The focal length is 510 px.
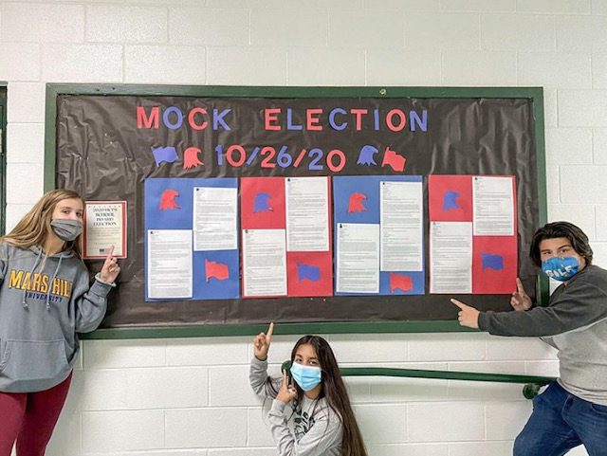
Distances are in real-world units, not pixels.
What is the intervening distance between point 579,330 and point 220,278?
4.85ft

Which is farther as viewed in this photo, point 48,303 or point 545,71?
point 545,71

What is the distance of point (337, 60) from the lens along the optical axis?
2340mm

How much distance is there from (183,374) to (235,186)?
2.81 ft

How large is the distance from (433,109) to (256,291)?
45.2 inches

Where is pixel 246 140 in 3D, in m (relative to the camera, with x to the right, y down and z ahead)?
(-0.25, -0.39, 2.29)

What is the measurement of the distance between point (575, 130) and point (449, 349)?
1.17 metres

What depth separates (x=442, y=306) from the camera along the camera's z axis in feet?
7.58

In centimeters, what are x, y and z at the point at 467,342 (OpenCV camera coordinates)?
(74, 52, 234)

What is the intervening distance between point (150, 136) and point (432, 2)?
1432 mm

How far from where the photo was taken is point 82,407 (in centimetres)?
222

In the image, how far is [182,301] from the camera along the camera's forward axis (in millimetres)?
2242

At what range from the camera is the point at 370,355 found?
230 centimetres

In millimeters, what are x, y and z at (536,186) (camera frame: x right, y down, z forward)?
(1064, -191, 2354)

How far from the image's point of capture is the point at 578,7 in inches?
95.5

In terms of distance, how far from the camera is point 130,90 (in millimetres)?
2254

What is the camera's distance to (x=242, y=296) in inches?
88.9

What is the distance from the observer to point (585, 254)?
204 centimetres

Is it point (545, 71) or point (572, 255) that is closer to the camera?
point (572, 255)

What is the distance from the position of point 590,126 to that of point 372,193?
108 centimetres
